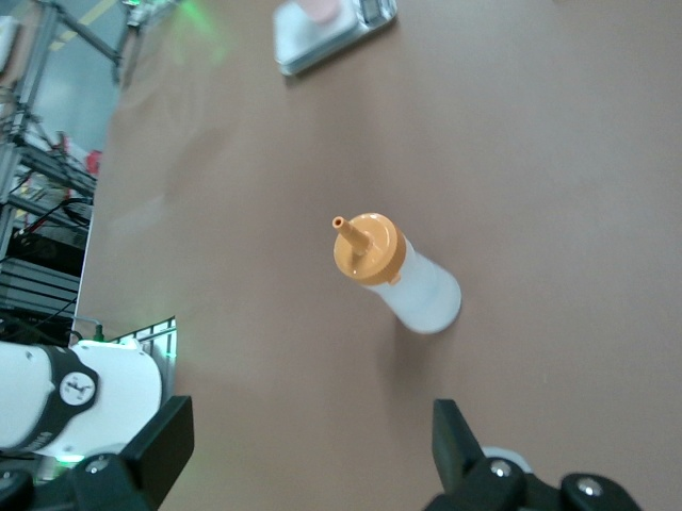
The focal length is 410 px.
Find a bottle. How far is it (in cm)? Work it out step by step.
Pixel: (375, 254)
Edges: (374, 292), (412, 249)
Size in the image = sqrt((412 - 374)^2 + (292 - 249)^2) = 57 px
Real size: about 4.5 cm
Distance = focal length * real size / size in the image = 410 * 4.5 / 57 = 32.4 cm
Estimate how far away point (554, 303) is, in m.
0.38
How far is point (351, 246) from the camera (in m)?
0.31
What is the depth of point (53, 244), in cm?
146.6
